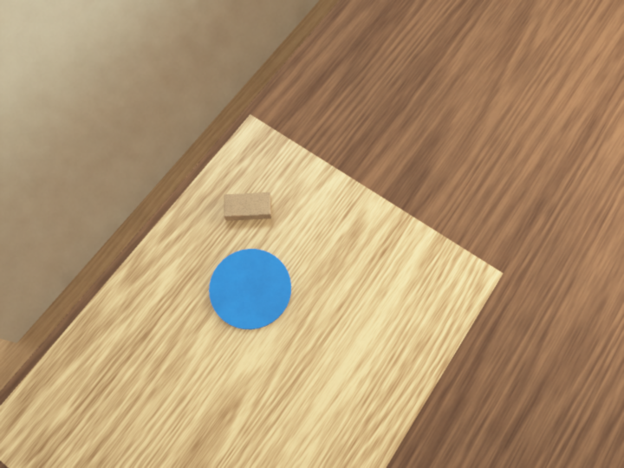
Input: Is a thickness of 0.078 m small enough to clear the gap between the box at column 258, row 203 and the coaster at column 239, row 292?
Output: No
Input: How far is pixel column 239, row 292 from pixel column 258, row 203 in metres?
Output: 0.110
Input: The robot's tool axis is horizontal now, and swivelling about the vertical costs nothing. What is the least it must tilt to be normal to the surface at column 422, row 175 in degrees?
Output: 90
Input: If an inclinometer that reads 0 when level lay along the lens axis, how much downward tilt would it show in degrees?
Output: 71
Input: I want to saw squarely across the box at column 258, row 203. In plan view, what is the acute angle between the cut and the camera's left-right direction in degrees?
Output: 87
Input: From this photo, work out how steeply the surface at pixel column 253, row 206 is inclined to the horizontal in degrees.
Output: 0
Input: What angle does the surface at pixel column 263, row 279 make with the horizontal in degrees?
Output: 0
